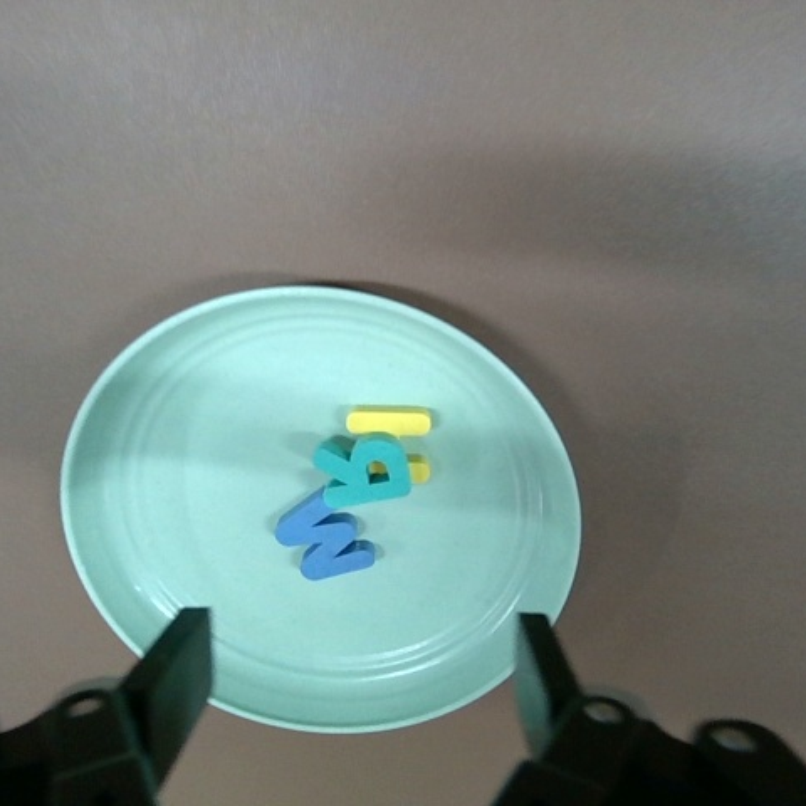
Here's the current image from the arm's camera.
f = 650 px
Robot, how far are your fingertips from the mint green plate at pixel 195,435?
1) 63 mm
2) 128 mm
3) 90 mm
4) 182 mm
2)
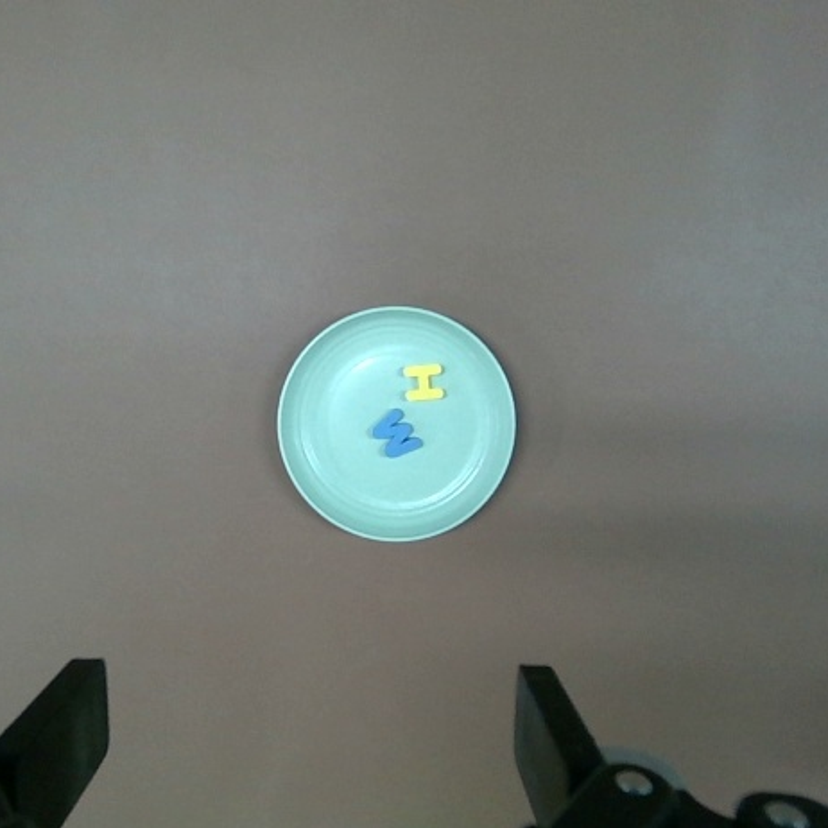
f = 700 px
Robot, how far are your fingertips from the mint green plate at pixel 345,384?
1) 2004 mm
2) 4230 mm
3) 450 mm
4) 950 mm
3)
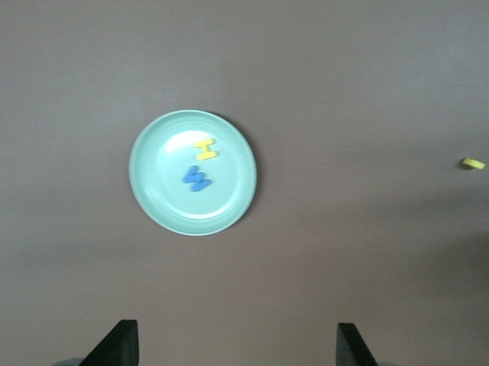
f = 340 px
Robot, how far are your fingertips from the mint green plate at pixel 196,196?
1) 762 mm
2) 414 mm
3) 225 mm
2)
